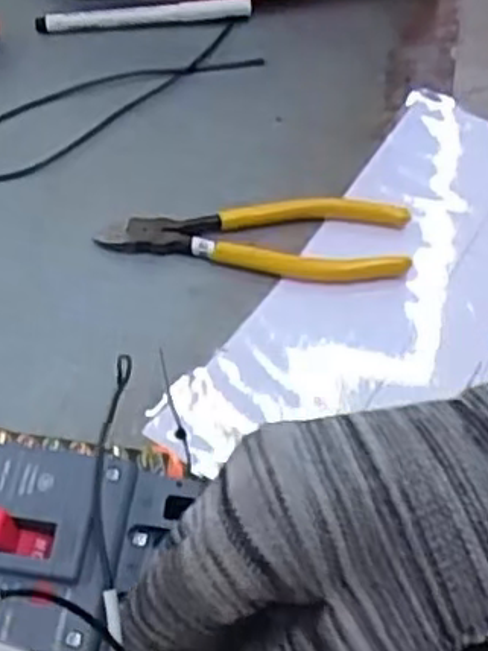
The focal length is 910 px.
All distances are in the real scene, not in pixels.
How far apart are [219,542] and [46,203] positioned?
320 millimetres

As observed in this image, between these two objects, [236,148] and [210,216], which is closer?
[210,216]

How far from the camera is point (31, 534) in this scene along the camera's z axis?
31.3 centimetres

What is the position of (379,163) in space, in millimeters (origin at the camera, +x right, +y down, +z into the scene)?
(76, -91, 532)

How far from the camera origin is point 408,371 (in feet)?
1.490

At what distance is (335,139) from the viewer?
0.559m

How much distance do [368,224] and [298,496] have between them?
295mm

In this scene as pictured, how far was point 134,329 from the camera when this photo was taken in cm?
46.1

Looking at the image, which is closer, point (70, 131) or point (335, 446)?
point (335, 446)

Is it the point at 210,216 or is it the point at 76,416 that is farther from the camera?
the point at 210,216

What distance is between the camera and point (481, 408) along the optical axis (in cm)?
25.1

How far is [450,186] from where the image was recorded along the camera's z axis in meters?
0.528

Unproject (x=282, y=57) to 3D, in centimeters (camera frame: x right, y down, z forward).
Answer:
(2.3, -17.0, 59.5)

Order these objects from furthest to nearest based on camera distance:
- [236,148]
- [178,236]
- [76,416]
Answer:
[236,148], [178,236], [76,416]

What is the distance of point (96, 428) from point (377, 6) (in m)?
0.368

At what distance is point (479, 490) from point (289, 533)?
0.049 metres

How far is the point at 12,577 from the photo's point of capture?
30.0cm

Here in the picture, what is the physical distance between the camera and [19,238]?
1.617ft

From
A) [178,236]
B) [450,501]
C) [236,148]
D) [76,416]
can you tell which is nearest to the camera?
[450,501]

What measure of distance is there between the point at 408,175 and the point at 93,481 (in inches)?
11.36

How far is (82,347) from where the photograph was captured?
0.455 meters

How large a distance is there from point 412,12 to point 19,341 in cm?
36.7

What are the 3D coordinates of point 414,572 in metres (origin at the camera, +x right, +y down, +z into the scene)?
(0.042, 0.062, 0.229)
